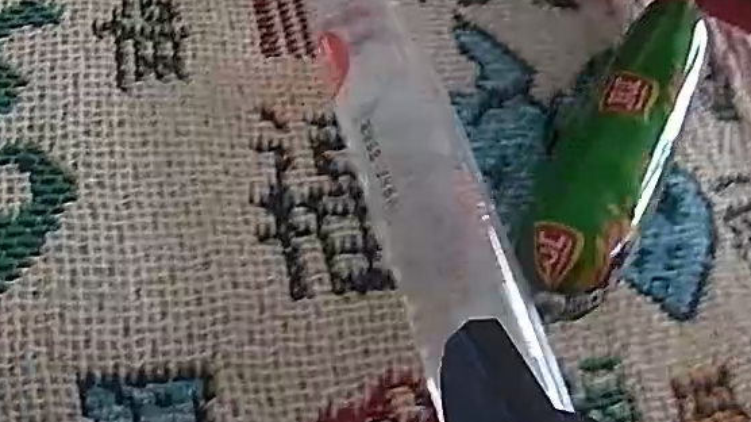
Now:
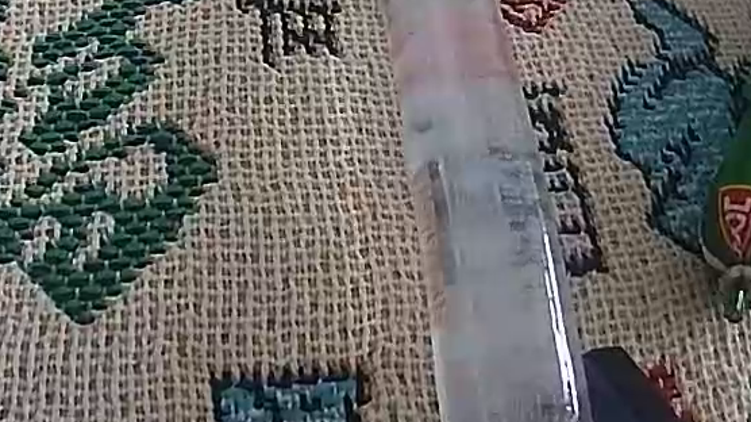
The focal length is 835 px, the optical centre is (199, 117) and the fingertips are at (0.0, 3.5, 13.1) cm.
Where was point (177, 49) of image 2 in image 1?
[39, 73]
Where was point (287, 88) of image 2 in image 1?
[137, 112]
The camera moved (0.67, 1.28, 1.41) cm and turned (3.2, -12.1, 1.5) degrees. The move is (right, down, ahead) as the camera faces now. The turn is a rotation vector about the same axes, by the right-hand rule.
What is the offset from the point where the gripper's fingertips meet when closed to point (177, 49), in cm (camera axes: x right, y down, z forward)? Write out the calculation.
Match in image 1: (39, 73)
Lens distortion: small
Corrected for the turn = (39, 73) rotated by (-3.2, 12.1, -1.5) degrees = (217, 122)
Parallax in y = 122 − 49 = 73 px
Pixels from centre = 122 − 117 = 5 px
Depth = (focal length × move down − pixels from centre × move ahead) ÷ parallax = (835 × 1.28 − 5 × 1.41) ÷ 73 = (1068.8 − 7.05) ÷ 73 = 1061.75 ÷ 73 = 14.5 cm
Right of the camera = (x − centre x) × depth ÷ focal length = (177 − 199) × 14.5 ÷ 835 = -0.4 cm
Down from the camera = (y − centre y) × depth ÷ focal length = (49 − 117) × 14.5 ÷ 835 = -1.2 cm
From the fingertips = (right, down, depth) − fingertips = (-0.4, -1.2, 14.5) − (0.0, 3.5, 13.1) = (-0.4, -4.7, 1.4) cm
Between the fingers? no
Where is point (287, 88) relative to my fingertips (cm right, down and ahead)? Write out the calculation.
Match in image 1: (137, 112)
Lens distortion: small
Corrected for the turn = (137, 112) rotated by (-3.2, 12.1, -1.5) degrees = (315, 158)
Parallax in y = 158 − 88 = 70 px
Pixels from centre = 158 − 117 = 41 px
Depth = (focal length × move down − pixels from centre × move ahead) ÷ parallax = (835 × 1.28 − 41 × 1.41) ÷ 70 = (1068.8 − 57.81) ÷ 70 = 1010.99 ÷ 70 = 14.4 cm
Right of the camera = (x − centre x) × depth ÷ focal length = (287 − 199) × 14.4 ÷ 835 = 1.5 cm
Down from the camera = (y − centre y) × depth ÷ focal length = (88 − 117) × 14.4 ÷ 835 = -0.5 cm
From the fingertips = (right, down, depth) − fingertips = (1.5, -0.5, 14.4) − (0.0, 3.5, 13.1) = (1.5, -4.0, 1.3) cm
Between the fingers? no
